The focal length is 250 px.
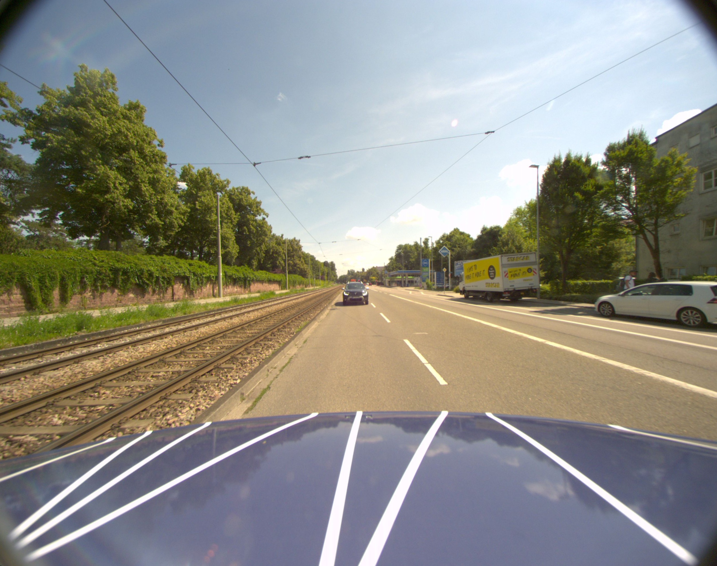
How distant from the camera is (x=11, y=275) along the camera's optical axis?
34.4 ft

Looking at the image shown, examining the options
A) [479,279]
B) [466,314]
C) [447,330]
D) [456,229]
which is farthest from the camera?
[456,229]

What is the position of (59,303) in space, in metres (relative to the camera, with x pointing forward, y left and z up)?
(12.19, 14.54, -0.83)

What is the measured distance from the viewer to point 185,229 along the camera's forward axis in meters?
29.9

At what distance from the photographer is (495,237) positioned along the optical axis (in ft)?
145

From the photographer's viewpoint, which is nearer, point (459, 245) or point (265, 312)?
point (265, 312)

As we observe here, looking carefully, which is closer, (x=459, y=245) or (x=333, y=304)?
(x=333, y=304)

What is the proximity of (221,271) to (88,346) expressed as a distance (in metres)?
19.1

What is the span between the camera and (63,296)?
12.3 m

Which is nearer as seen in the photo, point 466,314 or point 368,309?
point 466,314

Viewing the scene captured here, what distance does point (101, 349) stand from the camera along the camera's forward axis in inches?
275

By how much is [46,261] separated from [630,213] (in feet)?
95.9

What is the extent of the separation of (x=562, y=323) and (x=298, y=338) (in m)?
9.92

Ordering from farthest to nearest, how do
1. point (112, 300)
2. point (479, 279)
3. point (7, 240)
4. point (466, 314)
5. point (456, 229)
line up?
point (456, 229)
point (7, 240)
point (479, 279)
point (112, 300)
point (466, 314)

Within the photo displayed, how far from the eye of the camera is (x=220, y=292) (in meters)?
24.5

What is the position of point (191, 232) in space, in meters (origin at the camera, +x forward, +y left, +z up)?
(33.60, 22.48, 7.10)

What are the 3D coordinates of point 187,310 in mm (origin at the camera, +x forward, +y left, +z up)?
(12939, 8878, -1279)

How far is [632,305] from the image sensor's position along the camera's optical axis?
949 cm

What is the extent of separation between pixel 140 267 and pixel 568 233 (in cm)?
2810

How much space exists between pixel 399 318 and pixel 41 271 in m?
16.4

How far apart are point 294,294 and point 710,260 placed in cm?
3619

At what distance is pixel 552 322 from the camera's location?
989 centimetres

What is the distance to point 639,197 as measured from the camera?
12.7m
